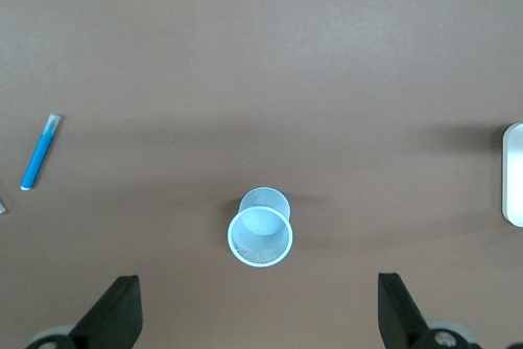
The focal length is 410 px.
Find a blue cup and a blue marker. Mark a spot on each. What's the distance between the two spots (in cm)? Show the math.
Blue cup: pixel (260, 235), depth ≈ 64.9 cm
Blue marker: pixel (42, 153), depth ≈ 62.8 cm
Offset in the image plane ≈ 36.6 cm
Depth offset = 64.9 - 62.8 = 2.1 cm
Total distance = sqrt(offset in the image plane^2 + depth offset^2) = sqrt(36.6^2 + 2.1^2) = 36.7 cm
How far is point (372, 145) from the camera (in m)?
0.64
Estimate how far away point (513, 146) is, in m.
0.62
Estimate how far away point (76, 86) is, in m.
0.62
